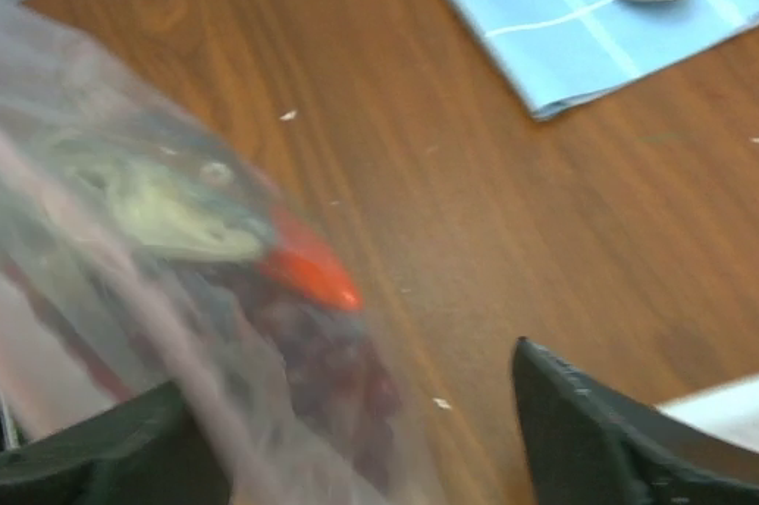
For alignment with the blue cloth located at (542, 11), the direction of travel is right.
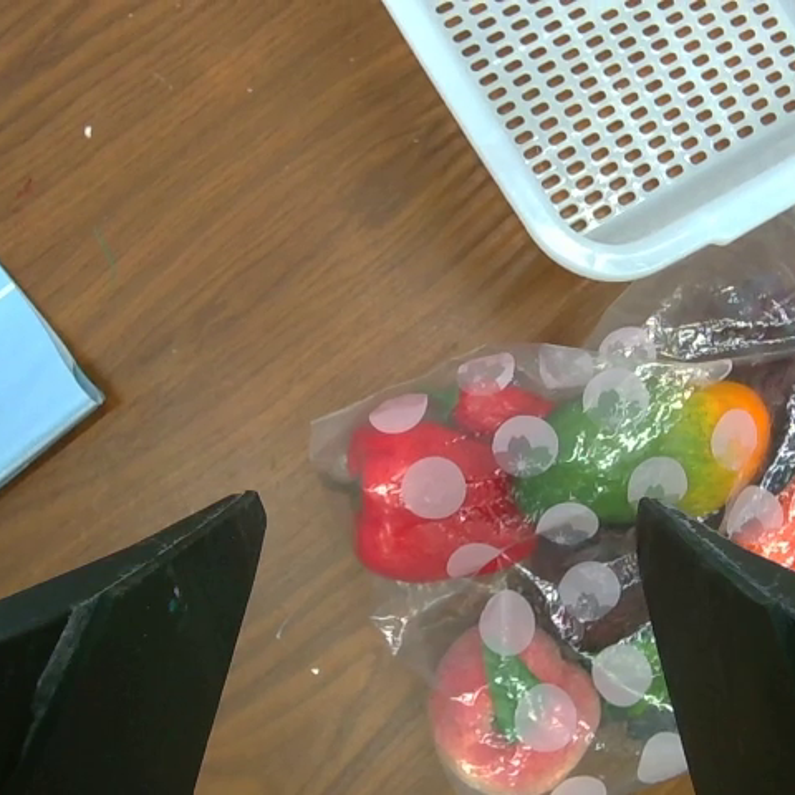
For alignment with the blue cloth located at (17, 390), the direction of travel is left.
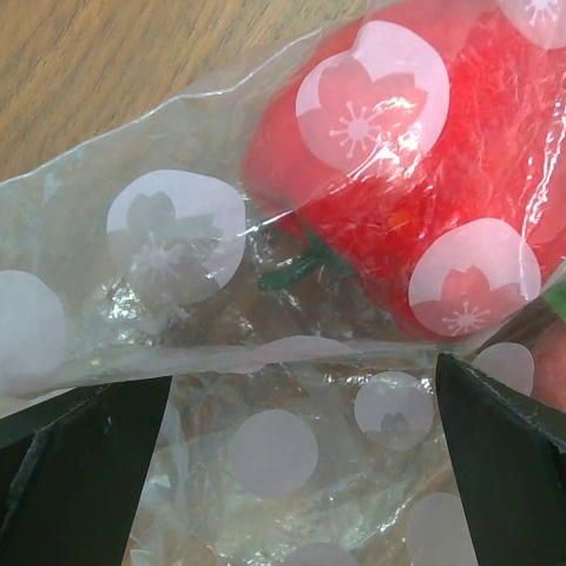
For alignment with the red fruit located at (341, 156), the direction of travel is right.
